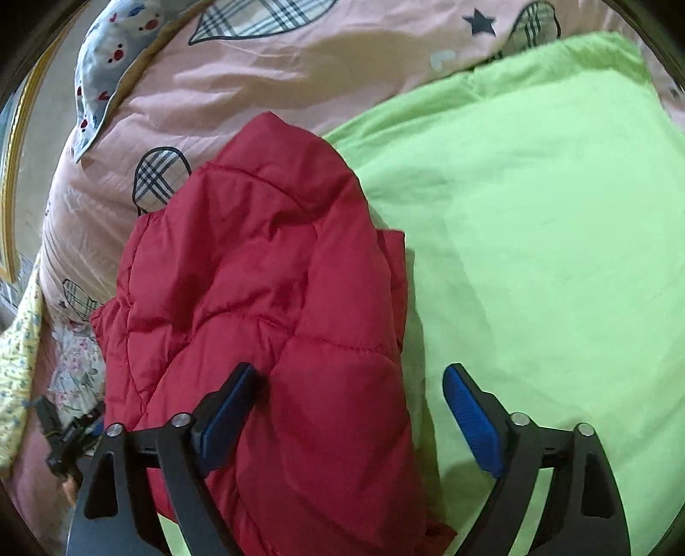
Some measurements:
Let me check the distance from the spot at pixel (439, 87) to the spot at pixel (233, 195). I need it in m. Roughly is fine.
0.25
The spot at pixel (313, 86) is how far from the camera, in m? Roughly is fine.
0.23
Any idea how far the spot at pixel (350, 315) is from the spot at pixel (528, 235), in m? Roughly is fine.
0.12
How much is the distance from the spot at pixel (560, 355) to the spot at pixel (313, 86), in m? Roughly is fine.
0.33
